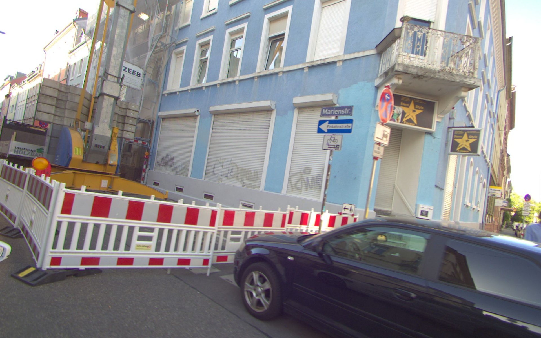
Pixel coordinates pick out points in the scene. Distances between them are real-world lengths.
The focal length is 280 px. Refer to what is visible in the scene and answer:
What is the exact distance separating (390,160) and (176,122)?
968 centimetres

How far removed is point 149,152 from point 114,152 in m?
6.35

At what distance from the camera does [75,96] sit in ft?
33.5

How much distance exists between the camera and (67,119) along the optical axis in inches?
398

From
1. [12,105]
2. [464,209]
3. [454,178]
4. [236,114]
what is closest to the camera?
[454,178]

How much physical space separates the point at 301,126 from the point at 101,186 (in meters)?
7.29

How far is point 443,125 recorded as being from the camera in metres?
7.15

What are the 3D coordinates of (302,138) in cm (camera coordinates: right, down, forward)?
(93, -109, 832)

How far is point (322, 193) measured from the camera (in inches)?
301

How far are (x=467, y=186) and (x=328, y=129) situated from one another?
956cm

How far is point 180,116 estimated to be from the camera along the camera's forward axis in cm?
1304

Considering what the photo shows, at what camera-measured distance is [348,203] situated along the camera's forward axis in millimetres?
6201

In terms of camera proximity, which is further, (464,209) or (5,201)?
(464,209)

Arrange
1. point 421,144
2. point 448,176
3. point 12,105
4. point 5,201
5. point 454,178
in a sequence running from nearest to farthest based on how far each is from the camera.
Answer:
point 5,201 → point 421,144 → point 448,176 → point 454,178 → point 12,105

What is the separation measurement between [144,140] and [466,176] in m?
15.9

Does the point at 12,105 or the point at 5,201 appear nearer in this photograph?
the point at 5,201

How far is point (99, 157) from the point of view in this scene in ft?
31.2

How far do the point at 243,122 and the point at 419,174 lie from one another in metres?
5.93

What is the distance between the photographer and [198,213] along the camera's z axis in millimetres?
9929

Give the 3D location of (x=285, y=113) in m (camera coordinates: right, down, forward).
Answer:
(0.45, -1.96, 8.90)

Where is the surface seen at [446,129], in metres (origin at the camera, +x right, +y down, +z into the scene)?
(4.66, -1.20, 7.41)

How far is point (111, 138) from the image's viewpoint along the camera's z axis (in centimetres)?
960
